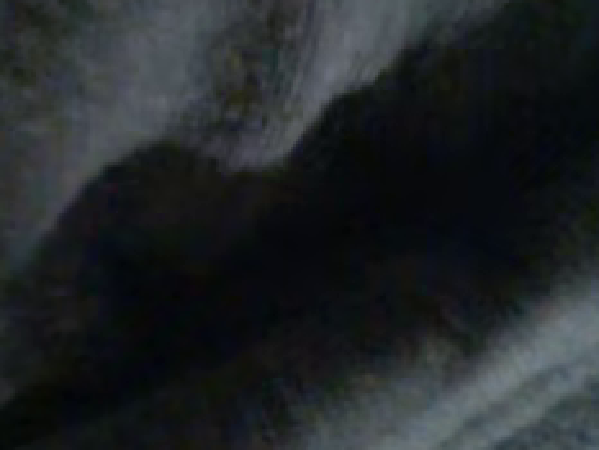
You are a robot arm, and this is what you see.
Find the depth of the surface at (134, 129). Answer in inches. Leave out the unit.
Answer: 3.1
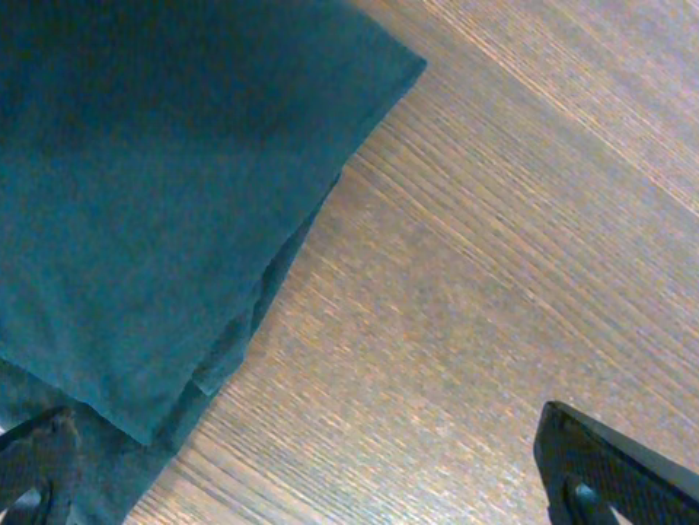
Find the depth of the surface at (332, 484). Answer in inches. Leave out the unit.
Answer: 8.7
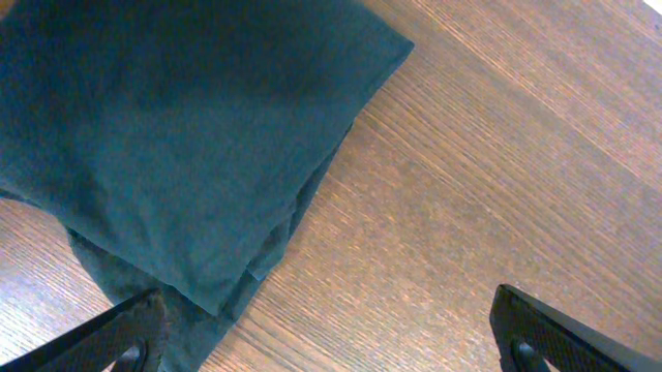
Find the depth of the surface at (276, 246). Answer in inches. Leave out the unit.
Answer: 8.6
